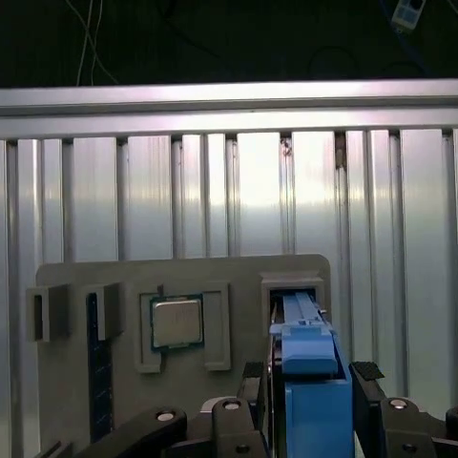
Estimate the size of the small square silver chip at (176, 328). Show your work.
Real span ≈ 3.2 cm
Opposite edges: (175, 299), (177, 346)
Apparent span = √((177 − 175)² + (346 − 299)²) = 47 px
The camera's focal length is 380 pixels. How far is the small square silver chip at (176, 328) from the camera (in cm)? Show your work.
Depth = focal length × real span ÷ apparent span = 380 × 3.2 ÷ 47 = 25.9 cm
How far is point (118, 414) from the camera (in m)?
0.262
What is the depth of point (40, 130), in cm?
27.3
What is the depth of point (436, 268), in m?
0.278
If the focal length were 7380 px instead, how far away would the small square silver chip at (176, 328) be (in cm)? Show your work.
Depth = focal length × real span ÷ apparent span = 7380 × 3.2 ÷ 47 = 502.5 cm
